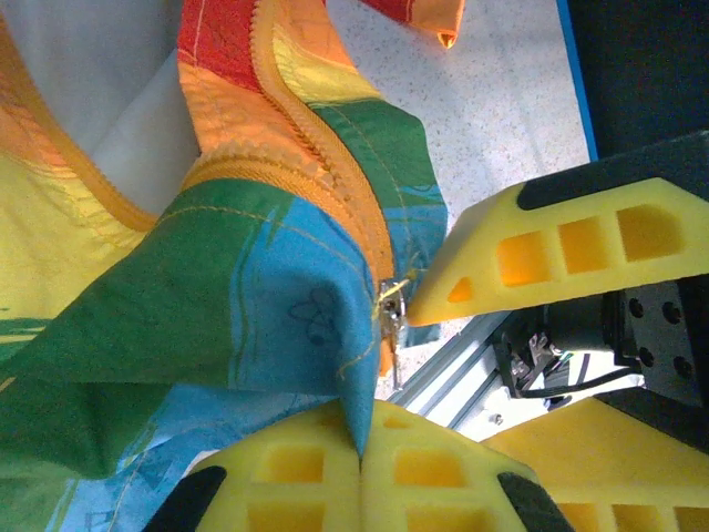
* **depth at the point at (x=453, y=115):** 14 in.
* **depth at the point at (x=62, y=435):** 6 in.
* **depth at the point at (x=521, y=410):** 16 in.
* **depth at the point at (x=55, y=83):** 6 in.
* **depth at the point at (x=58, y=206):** 6 in.
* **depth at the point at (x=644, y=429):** 4 in.
